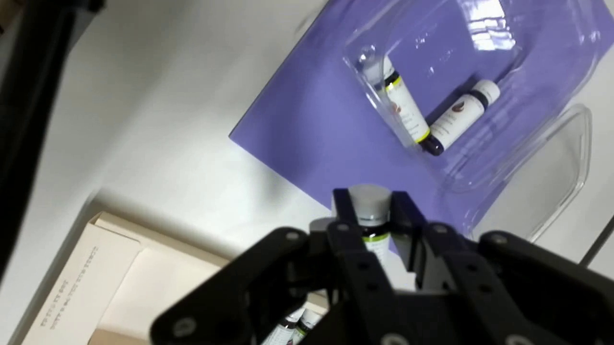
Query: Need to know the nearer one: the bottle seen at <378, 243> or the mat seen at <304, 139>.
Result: the bottle
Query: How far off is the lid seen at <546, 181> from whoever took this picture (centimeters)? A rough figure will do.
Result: 39 centimeters
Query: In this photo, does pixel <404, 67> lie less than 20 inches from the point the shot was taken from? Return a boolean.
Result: true
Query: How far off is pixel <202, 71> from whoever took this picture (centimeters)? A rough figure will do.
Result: 25 centimeters
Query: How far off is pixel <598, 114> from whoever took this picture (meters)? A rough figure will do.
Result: 0.39 meters
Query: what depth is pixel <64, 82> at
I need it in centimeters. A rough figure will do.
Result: 22 centimeters
